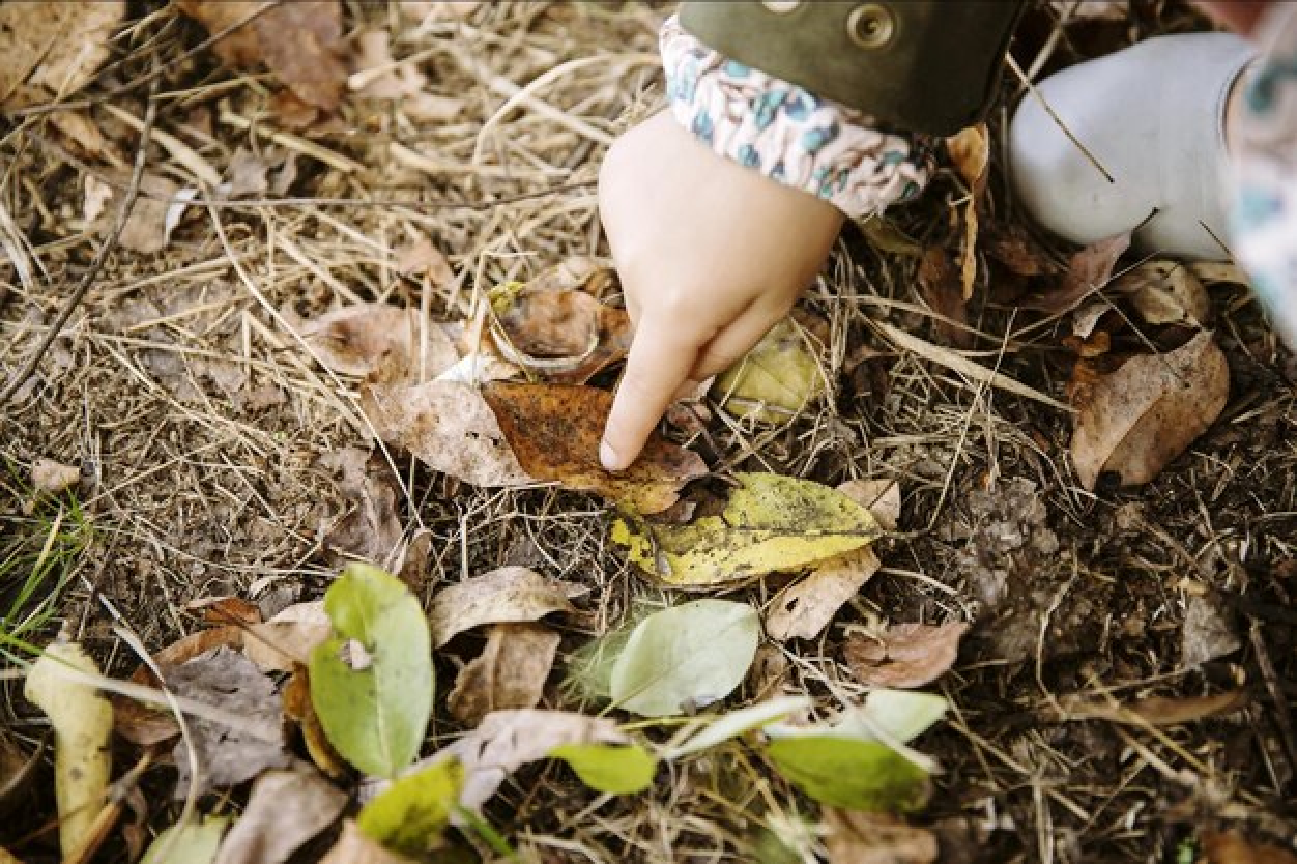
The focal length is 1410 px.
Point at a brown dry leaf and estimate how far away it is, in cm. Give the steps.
Pixel: (512, 746)
Endpoints: (363, 794), (610, 720)
Span in pixels = √((610 − 363)² + (794 − 720)²) = 258 px
True span ≈ 6.5 cm
Depth = focal length × true span ÷ span in pixels = 1410 × 6.5 ÷ 258 = 35.5 cm
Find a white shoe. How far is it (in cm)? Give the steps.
Pixel: (1134, 146)
Endpoints: (1032, 216), (1254, 54)
Span in pixels = √((1254 − 1032)² + (216 − 54)²) = 275 px
True span ≈ 8.5 cm
Depth = focal length × true span ÷ span in pixels = 1410 × 8.5 ÷ 275 = 43.6 cm
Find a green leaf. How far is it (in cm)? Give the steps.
Pixel: (751, 533)
Endpoints: (628, 554), (871, 514)
Span in pixels = √((871 − 628)² + (554 − 514)²) = 246 px
True span ≈ 6.9 cm
Depth = focal length × true span ÷ span in pixels = 1410 × 6.9 ÷ 246 = 39.5 cm
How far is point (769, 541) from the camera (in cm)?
39.4
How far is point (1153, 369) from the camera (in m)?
0.408
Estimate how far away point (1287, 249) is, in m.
0.307
